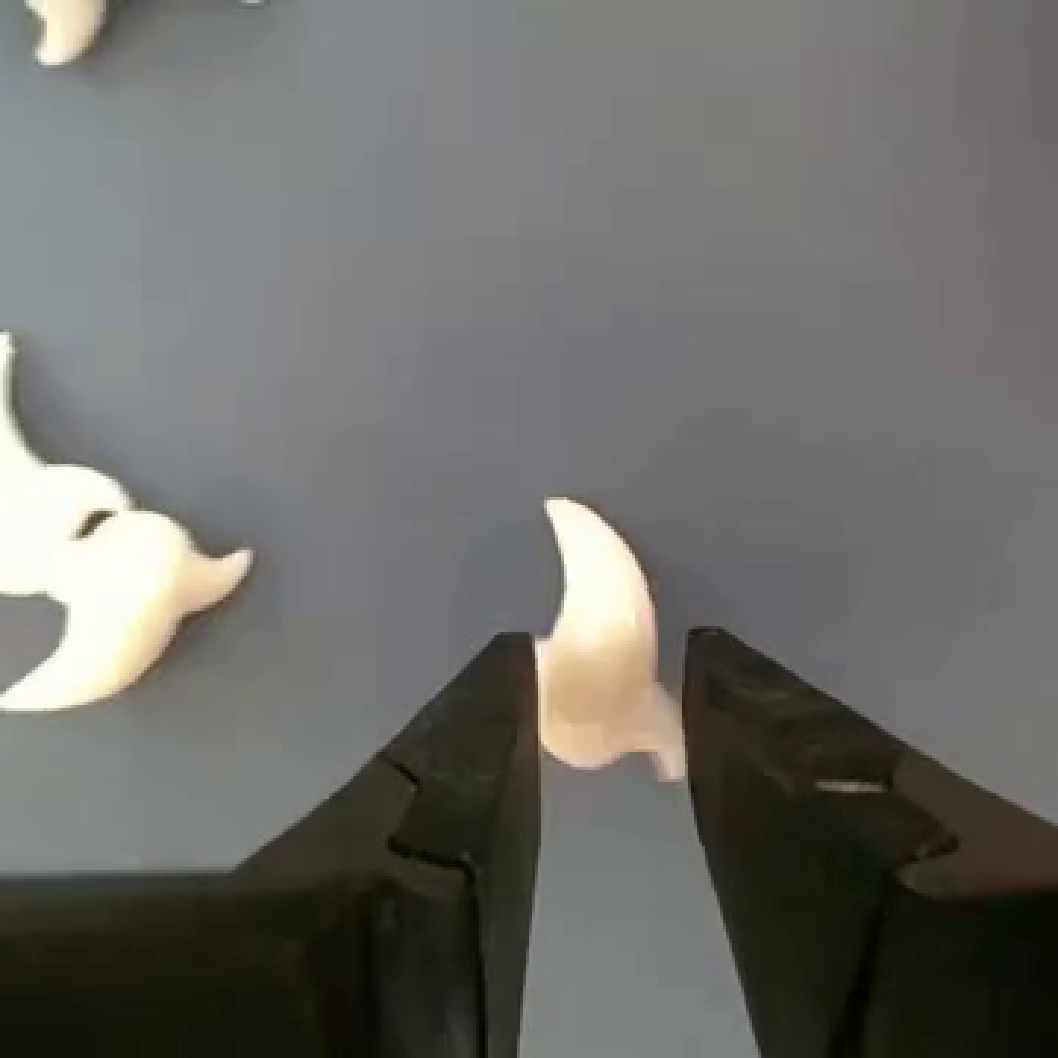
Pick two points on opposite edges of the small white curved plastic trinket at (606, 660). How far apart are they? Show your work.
True size: about 3.3 cm
Edge pixels: (600, 519), (612, 762)
Apparent size = sqrt((612 - 600)^2 + (762 - 519)^2) = 243 px
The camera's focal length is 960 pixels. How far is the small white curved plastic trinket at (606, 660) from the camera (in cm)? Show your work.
Distance = focal length * true size / apparent size = 960 * 3.3 / 243 = 13.0 cm
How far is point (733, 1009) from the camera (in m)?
0.132
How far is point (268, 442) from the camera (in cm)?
12.1
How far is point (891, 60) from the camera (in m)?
0.107
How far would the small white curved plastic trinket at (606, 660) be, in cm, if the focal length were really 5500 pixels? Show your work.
Distance = focal length * true size / apparent size = 5500 * 3.3 / 243 = 74.7 cm
